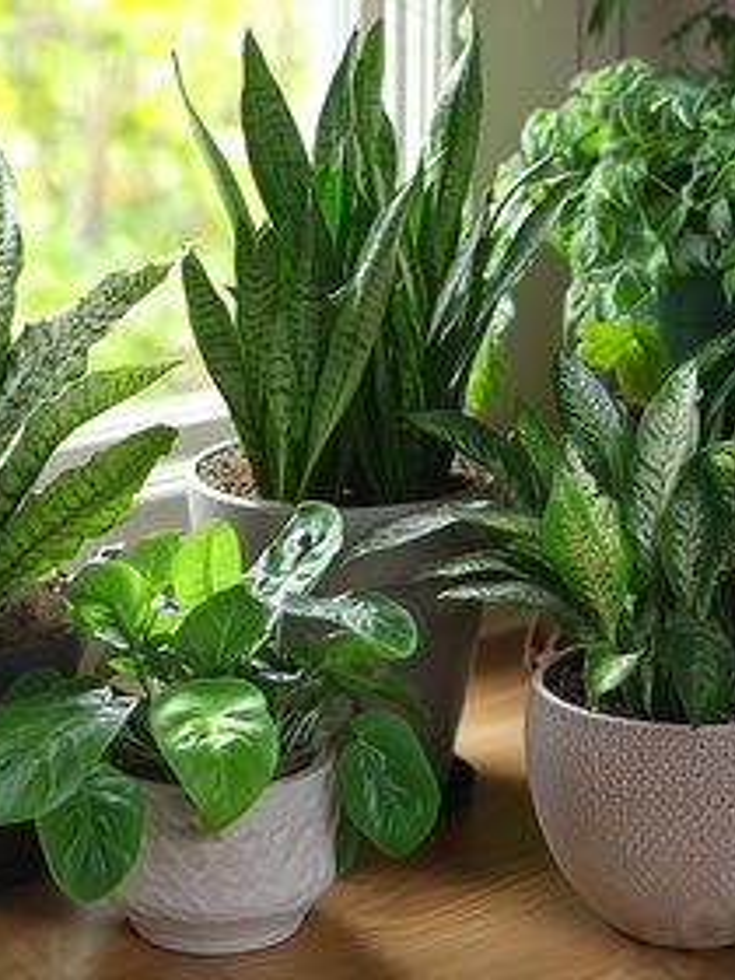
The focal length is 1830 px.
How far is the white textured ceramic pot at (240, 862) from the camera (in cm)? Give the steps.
Endpoints: (125, 878), (336, 878)
True size: about 12.9 cm
Apparent size = 336 - 125 = 211 px
Distance from the camera = focal length * true size / apparent size = 1830 * 12.9 / 211 = 111.9 cm
